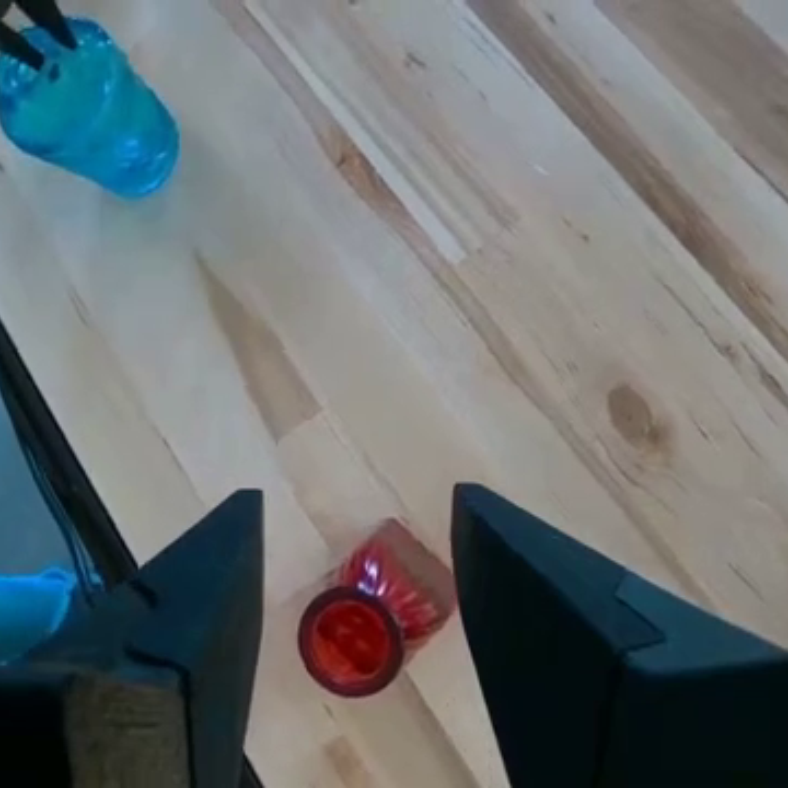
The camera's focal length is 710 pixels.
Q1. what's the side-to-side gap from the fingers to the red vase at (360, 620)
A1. 13mm right

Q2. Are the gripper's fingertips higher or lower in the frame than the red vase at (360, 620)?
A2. higher

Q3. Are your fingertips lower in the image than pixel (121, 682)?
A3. no

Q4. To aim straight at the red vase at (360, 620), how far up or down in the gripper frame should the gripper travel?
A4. 105mm down

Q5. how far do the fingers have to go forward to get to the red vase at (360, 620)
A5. 109mm

